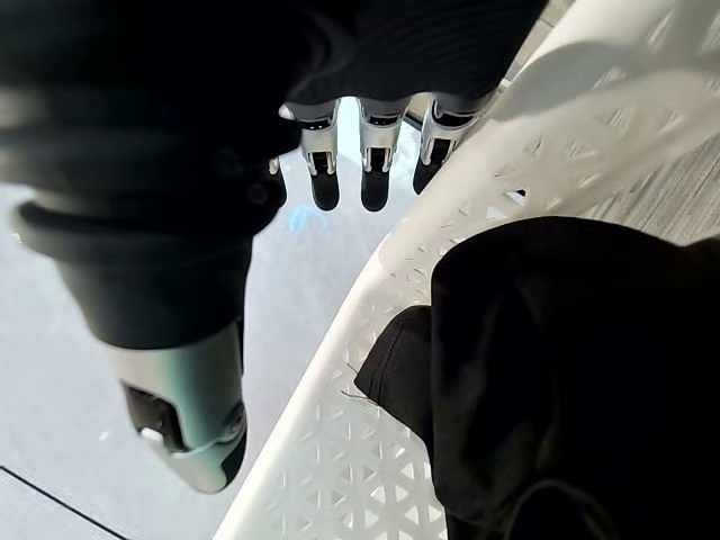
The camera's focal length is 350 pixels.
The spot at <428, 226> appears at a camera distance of 143 millimetres.
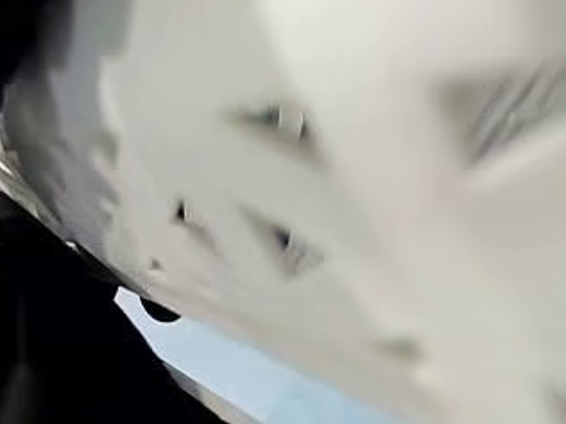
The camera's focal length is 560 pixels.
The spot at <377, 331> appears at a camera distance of 77 millimetres.
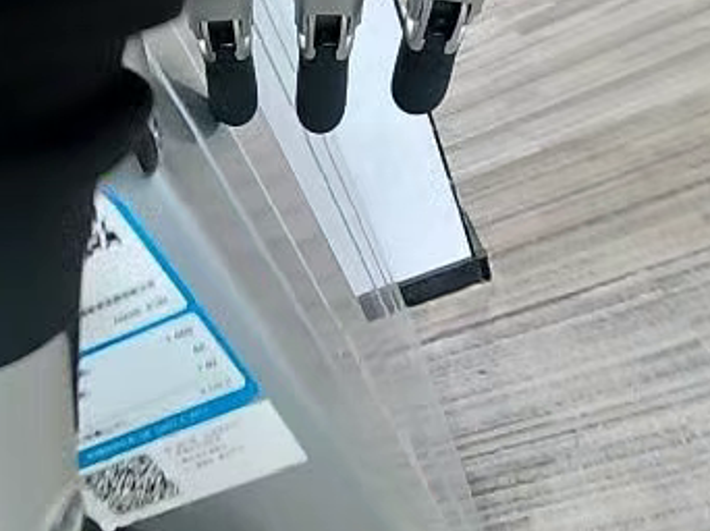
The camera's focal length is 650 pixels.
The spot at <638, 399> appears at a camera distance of 703 millimetres.
